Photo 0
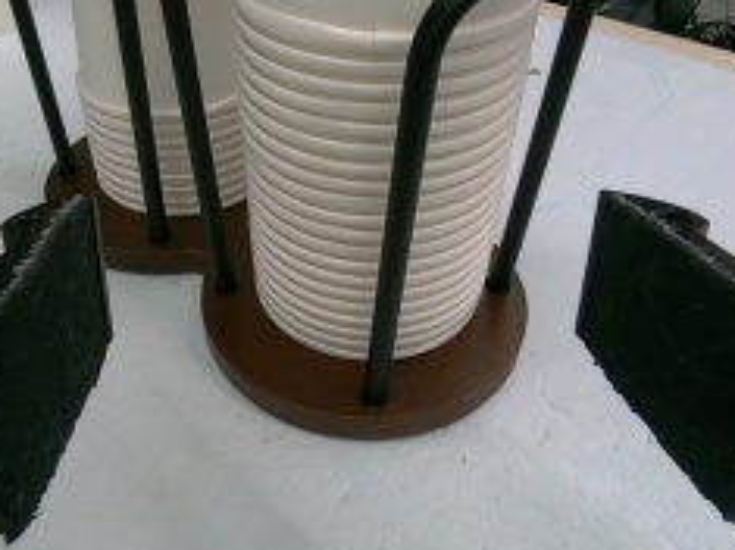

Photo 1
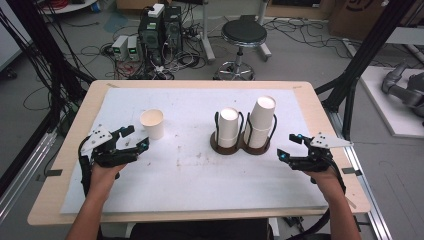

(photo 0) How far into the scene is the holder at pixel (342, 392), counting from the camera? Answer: about 7.8 inches
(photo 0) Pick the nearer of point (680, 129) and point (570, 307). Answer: point (570, 307)
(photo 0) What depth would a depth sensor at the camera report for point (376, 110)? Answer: about 6.0 inches
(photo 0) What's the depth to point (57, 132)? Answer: about 10.1 inches
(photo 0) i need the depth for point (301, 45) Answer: about 5.8 inches
